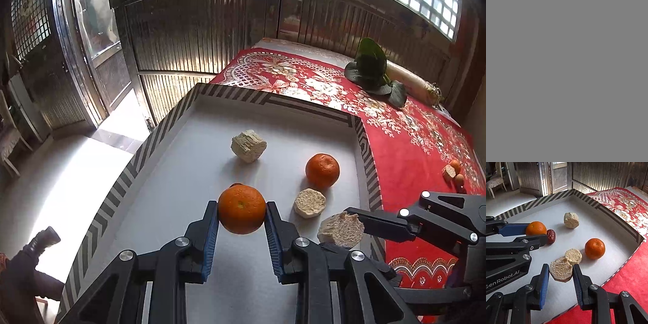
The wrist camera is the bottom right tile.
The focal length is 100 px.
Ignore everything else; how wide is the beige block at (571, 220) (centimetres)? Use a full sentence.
The span of the beige block at (571, 220) from edge to edge is 2.9 cm.

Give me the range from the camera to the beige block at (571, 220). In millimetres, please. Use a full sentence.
In this image, the depth of the beige block at (571, 220) is roughly 193 mm.

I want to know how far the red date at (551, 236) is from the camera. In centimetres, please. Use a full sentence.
The red date at (551, 236) sits 18.2 cm from the camera.

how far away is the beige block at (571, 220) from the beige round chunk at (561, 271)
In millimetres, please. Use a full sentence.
The distance of the beige round chunk at (561, 271) from the beige block at (571, 220) is about 113 mm.

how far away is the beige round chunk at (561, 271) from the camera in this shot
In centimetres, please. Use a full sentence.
The distance from the camera to the beige round chunk at (561, 271) is 10.9 cm.

